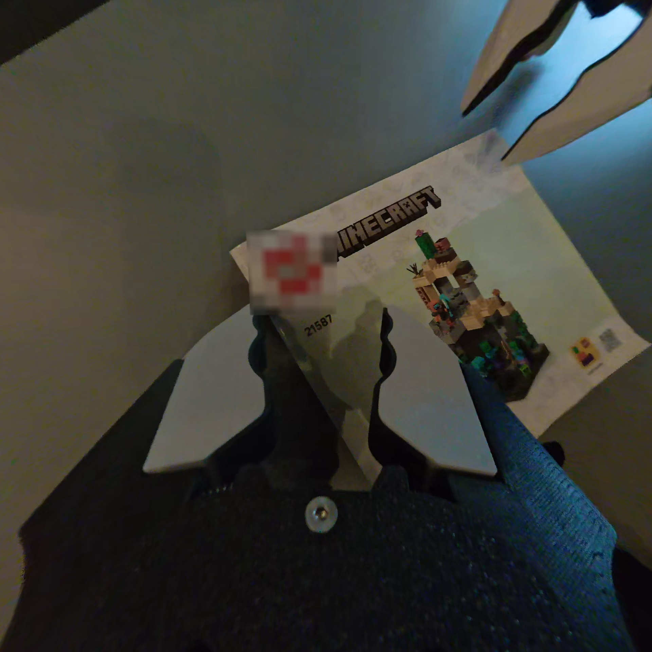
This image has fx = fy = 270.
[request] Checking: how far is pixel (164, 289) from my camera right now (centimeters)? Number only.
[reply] 13.8
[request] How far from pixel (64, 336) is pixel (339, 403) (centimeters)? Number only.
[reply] 13.5
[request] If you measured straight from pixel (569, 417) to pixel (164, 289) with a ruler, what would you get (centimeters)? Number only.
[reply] 24.8
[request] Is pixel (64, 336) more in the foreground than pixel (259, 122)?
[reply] yes
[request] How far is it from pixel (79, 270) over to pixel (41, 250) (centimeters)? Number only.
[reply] 1.9
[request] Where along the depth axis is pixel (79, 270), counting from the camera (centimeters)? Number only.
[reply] 13.2
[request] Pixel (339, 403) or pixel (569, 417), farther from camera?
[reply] pixel (569, 417)
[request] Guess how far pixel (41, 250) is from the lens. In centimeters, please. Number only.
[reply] 13.0
